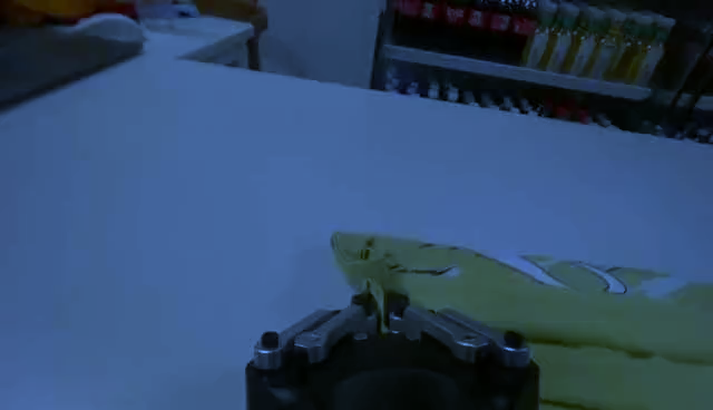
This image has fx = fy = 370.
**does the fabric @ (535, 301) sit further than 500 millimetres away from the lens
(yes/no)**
no

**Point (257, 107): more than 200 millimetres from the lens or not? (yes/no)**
yes

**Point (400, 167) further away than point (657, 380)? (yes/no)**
yes

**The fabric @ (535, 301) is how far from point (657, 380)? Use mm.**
approx. 71 millimetres

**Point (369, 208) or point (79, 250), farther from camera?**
point (369, 208)

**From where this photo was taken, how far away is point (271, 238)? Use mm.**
approx. 271 millimetres

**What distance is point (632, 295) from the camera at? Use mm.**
approx. 257 millimetres

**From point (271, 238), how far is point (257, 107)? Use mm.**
approx. 261 millimetres

